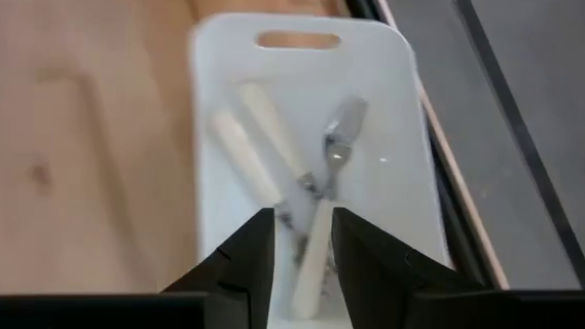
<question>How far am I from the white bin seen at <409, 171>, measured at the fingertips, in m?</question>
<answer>about 0.126m</answer>
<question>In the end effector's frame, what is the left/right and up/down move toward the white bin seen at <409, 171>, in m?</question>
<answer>right by 0.072m, down by 0.020m</answer>
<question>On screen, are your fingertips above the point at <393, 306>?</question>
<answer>yes</answer>
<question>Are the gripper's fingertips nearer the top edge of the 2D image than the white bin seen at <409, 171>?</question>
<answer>no</answer>
